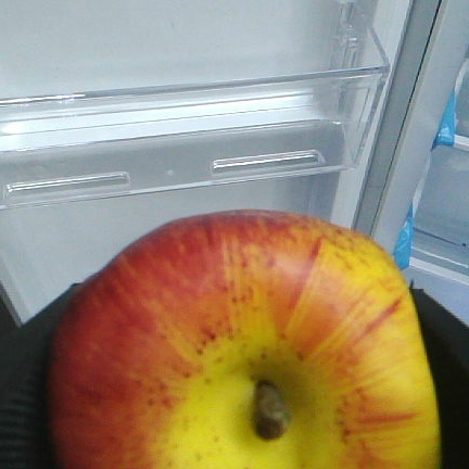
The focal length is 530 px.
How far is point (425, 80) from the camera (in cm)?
44.5
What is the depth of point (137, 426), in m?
0.081
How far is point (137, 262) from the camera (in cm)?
9.0
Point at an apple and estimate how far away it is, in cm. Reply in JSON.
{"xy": [246, 339], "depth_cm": 8.5}
